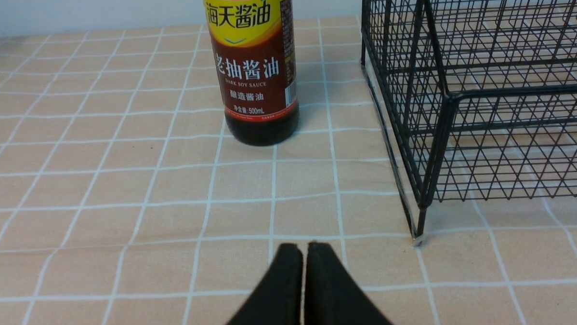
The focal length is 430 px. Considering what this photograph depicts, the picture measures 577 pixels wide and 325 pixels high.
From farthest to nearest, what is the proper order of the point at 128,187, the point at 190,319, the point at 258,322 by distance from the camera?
the point at 128,187
the point at 190,319
the point at 258,322

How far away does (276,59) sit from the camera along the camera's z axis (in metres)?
0.316

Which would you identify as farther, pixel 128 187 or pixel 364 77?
pixel 364 77

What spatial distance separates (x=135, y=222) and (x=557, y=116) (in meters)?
0.358

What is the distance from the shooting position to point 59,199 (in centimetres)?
33.4

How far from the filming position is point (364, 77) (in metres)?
0.445

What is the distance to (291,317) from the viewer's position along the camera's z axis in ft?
0.259

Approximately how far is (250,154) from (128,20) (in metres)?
0.315

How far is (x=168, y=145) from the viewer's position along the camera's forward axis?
1.244 feet

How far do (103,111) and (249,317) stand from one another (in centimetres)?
39.2

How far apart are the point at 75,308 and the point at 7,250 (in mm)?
78

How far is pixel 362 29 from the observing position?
427mm

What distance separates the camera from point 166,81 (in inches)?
18.05

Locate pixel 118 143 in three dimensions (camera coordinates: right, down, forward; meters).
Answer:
(-0.149, -0.017, 0.384)

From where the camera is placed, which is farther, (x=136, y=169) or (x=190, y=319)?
(x=136, y=169)

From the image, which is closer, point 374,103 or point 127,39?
point 374,103

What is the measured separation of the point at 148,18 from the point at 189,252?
38.2 centimetres

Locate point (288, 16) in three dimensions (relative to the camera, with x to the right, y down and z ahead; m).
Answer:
(0.000, -0.102, 0.306)

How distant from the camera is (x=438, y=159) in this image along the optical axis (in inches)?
9.30

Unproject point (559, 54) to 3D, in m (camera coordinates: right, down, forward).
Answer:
(0.281, -0.112, 0.450)

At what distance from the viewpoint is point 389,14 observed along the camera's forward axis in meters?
0.329

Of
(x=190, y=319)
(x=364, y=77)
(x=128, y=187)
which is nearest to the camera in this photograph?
(x=190, y=319)

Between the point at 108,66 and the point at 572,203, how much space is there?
460mm
